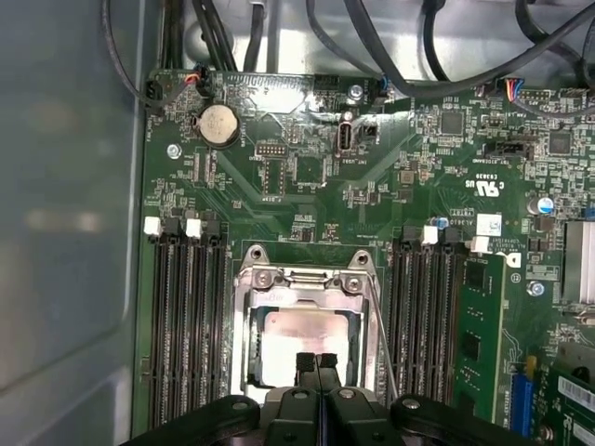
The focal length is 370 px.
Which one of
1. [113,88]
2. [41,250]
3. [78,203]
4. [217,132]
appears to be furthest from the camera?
[217,132]

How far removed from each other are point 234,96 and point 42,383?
0.15m

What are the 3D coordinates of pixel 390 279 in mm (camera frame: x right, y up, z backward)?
(50, -27, -193)

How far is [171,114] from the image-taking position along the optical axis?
19.5cm

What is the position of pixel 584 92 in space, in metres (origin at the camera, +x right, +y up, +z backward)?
(0.153, 0.071, -0.193)

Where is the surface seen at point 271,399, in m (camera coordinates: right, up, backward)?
(-0.008, -0.054, -0.116)

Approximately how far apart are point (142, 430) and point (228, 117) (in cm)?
17.1

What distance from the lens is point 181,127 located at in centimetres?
19.5

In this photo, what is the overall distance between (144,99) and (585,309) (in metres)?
0.25

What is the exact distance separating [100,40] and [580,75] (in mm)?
233

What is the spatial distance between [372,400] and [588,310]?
15.5 cm

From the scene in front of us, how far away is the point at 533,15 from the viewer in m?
0.21

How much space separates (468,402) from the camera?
0.575ft

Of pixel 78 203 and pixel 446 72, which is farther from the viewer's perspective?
pixel 446 72

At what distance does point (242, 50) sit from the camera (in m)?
0.21

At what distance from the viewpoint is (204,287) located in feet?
0.63

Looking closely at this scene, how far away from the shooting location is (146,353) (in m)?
0.19

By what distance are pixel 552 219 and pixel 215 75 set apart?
7.54 inches

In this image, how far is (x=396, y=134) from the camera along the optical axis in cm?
19.4

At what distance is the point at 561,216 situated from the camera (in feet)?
0.64

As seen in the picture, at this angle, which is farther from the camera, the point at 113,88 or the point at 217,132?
the point at 217,132

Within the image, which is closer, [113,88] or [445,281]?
[113,88]

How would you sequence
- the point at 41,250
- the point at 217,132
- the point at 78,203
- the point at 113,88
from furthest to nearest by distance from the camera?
the point at 217,132 → the point at 113,88 → the point at 78,203 → the point at 41,250
